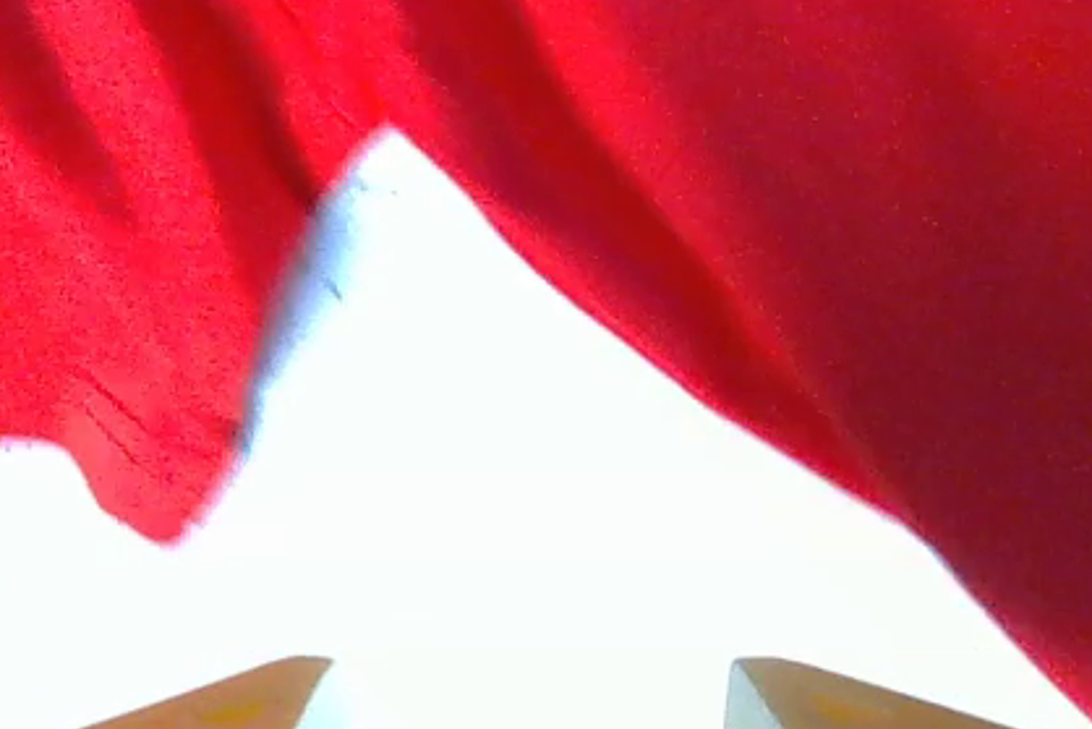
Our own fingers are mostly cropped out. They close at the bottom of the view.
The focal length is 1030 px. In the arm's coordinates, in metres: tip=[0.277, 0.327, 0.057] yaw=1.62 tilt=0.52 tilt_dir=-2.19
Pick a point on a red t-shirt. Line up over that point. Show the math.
Red t-shirt: pixel (884, 43)
Going straight down, the gripper lands at: (679, 540)
Gap right in the picture ≈ 0.025 m
Gap up in the picture ≈ 0.061 m
Picture right, in the arm's axes = (cos(yaw), sin(yaw)) = (cos(1.62), sin(1.62)) = (-0.049, 0.999)
Picture up, in the arm's axes = (-sin(yaw), cos(yaw)) = (-0.999, -0.049)
Move = gap right × picture right + gap up × picture up = 0.025 × (-0.049, 0.999) + 0.061 × (-0.999, -0.049) = (-0.062, 0.022) m
Goal = tip + move = (0.277, 0.327) + (-0.062, 0.022) = (0.215, 0.349) m
Length of the move = √((-0.062)² + 0.022²) = 0.066 m
Lined up before the move (within 0.02 m)? 0.066 ≥ 0.02, so no
